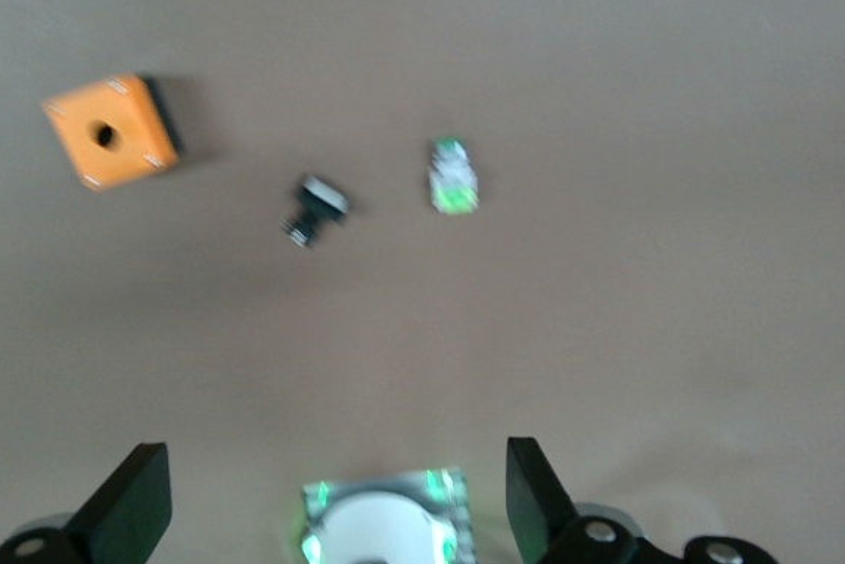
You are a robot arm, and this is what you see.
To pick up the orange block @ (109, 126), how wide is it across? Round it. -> 8 cm
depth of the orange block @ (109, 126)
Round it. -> 48 cm
